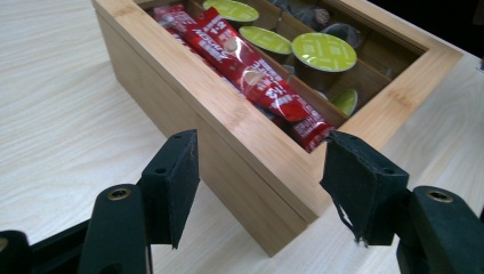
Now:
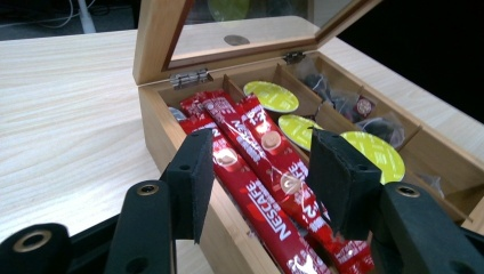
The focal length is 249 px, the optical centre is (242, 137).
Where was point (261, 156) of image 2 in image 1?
[224, 56]
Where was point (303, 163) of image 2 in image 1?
[264, 61]
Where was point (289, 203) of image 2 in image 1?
[252, 92]
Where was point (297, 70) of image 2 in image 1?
out of view
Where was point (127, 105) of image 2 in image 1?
[90, 44]
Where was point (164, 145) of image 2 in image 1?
[132, 62]
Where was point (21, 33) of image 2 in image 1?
out of view
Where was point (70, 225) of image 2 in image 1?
[55, 151]
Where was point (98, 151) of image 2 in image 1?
[69, 88]
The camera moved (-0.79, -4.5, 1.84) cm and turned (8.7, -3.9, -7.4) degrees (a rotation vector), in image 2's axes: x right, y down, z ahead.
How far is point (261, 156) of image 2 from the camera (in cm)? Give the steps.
Same point in image 1: (224, 56)
Lens distortion: small
With the camera's turn undone = (224, 56) rotated by (-8.7, 3.9, 7.4) degrees = (249, 96)
Shift in y = 96 − 156 = -60 px
Pixels from centre = 96 − 137 = -41 px
Depth = (focal length × move down − pixels from centre × move ahead) / shift = (249 × (-4.5) − (-41) × 1.84) / (-60) = (-1120.5 − (-75.44)) / (-60) = -1045.06 / (-60) = 17.4 cm
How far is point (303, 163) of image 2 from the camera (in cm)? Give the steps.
Same point in image 1: (264, 61)
Lens distortion: small
With the camera's turn undone = (264, 61) rotated by (-8.7, 3.9, 7.4) degrees = (287, 105)
Shift in y = 105 − 163 = -58 px
Pixels from centre = 105 − 137 = -32 px
Depth = (focal length × move down − pixels from centre × move ahead) / shift = (249 × (-4.5) − (-32) × 1.84) / (-58) = (-1120.5 − (-58.88)) / (-58) = -1061.62 / (-58) = 18.3 cm
